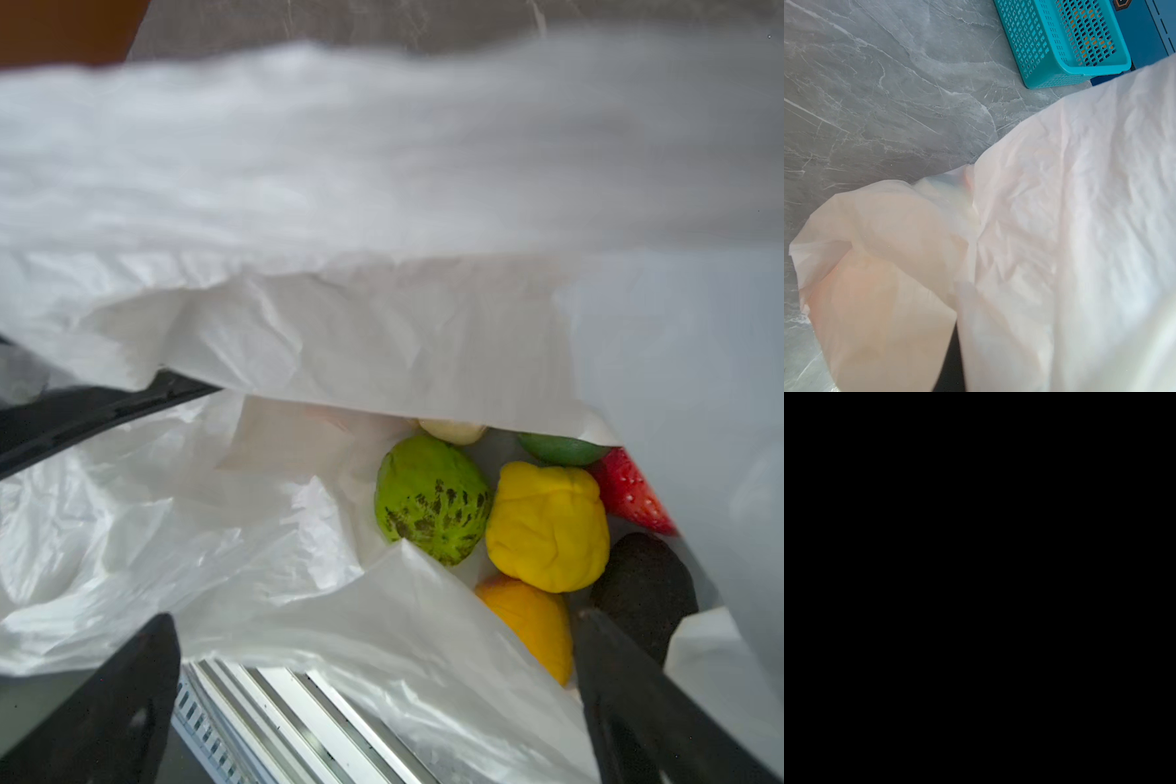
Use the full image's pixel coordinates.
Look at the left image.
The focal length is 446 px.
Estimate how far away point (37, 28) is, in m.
0.464
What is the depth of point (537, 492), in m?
0.241
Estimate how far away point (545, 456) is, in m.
0.248
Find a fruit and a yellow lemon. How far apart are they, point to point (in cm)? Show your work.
Fruit: at (432, 508), depth: about 23.9 cm
Yellow lemon: at (546, 526), depth: about 23.8 cm
Offset in the image plane: about 6.2 cm
Depth offset = 23.9 - 23.8 = 0.1 cm
Distance = sqrt(offset in the image plane^2 + depth offset^2) = sqrt(6.2^2 + 0.1^2) = 6.2 cm
